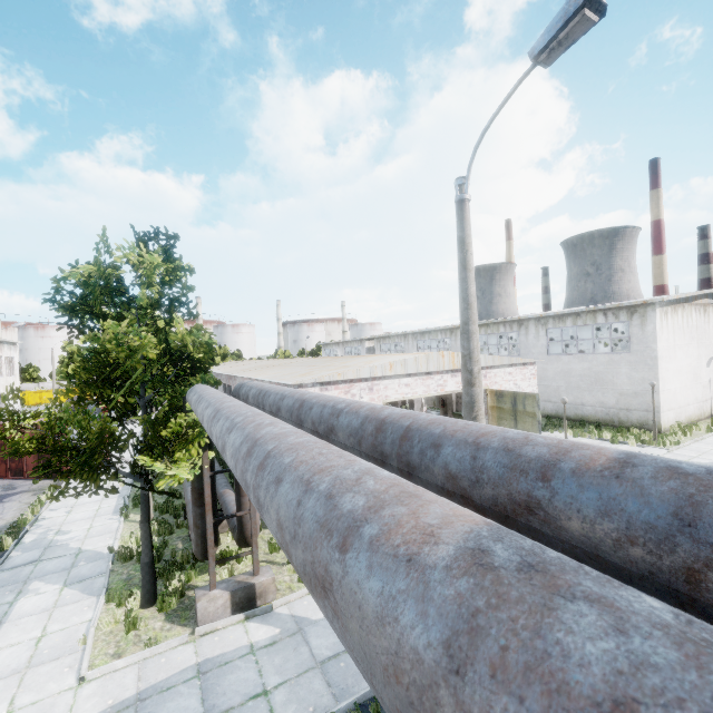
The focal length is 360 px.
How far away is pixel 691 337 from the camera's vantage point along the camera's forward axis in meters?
23.7

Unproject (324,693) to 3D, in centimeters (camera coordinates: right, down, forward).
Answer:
(-55, 588, 622)

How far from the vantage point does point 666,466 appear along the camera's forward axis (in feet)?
4.54

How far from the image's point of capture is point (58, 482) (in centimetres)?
1866

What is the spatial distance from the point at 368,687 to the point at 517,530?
6554 millimetres

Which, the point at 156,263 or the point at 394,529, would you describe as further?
the point at 156,263

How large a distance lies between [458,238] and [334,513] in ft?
20.4

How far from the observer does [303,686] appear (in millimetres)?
6371

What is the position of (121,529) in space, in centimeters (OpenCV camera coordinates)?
(-843, 623, 1281)

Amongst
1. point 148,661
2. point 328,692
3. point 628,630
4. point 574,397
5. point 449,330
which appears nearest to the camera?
point 628,630

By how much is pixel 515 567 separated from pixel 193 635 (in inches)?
381

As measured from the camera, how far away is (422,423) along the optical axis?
101 inches

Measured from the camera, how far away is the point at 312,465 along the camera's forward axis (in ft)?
5.60

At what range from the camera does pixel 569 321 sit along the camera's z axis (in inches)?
1021

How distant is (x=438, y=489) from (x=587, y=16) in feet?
20.1

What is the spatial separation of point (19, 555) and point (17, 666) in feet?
19.3

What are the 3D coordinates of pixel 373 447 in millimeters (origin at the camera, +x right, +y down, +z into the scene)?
(139, 733, 2879)

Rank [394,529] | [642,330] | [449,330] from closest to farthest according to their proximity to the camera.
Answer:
[394,529] → [642,330] → [449,330]

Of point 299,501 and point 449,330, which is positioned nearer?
point 299,501

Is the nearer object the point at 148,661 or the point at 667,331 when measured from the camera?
the point at 148,661

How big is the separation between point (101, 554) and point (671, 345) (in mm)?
30620

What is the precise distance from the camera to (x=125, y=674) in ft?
22.4

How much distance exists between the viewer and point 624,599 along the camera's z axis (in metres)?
0.69
